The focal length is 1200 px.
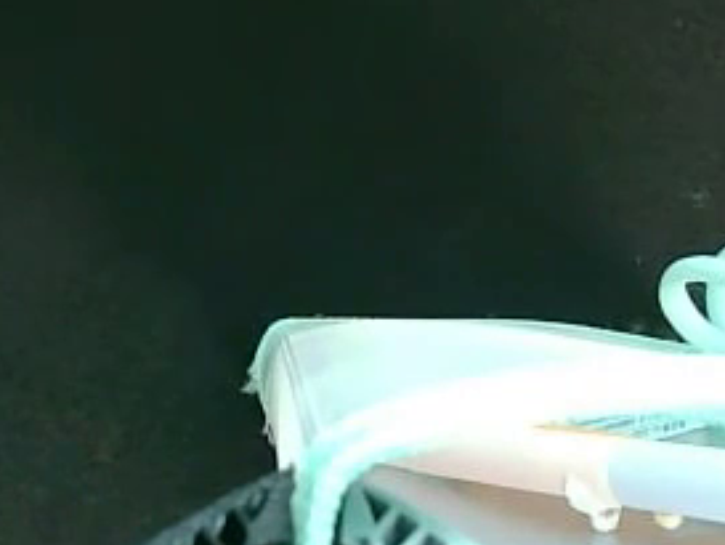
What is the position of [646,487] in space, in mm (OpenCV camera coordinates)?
(34, 26, 140)

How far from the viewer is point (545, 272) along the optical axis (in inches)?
10.59

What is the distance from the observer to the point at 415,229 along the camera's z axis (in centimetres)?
27.0

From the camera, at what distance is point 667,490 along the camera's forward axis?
0.141 meters

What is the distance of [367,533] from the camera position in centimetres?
12.0

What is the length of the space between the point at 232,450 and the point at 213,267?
41 mm

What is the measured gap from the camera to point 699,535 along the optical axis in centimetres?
14.3

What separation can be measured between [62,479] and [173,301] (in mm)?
45

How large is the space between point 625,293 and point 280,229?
0.259 feet

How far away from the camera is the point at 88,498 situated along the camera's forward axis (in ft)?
0.854

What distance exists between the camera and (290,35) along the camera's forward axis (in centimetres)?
27.4

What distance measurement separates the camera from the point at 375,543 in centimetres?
11.7

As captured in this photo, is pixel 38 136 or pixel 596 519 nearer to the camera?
pixel 596 519

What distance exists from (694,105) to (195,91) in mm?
113

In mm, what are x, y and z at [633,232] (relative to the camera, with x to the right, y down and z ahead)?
(61, -9, 271)

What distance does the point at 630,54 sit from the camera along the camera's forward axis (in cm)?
27.6

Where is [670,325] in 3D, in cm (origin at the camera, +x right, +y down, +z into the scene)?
(7.0, 1.2, 26.9)

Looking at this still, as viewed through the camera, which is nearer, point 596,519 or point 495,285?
point 596,519

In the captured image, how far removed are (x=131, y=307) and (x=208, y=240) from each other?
0.073 feet
